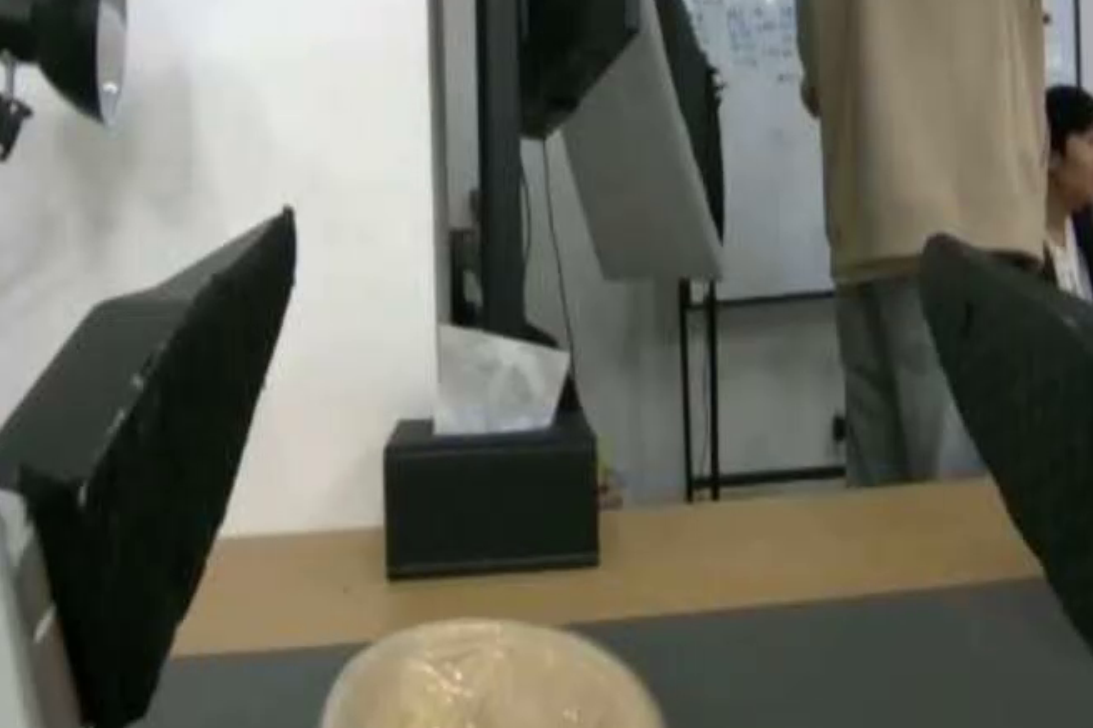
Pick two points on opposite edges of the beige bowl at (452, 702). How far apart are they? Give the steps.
Real span ≈ 15.8 cm
Endpoints: (328, 700), (658, 707)
Apparent span = √((658 − 328)² + (707 − 700)²) = 330 px
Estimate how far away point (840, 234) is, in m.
1.472
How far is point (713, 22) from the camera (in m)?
2.966
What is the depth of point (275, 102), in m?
0.898
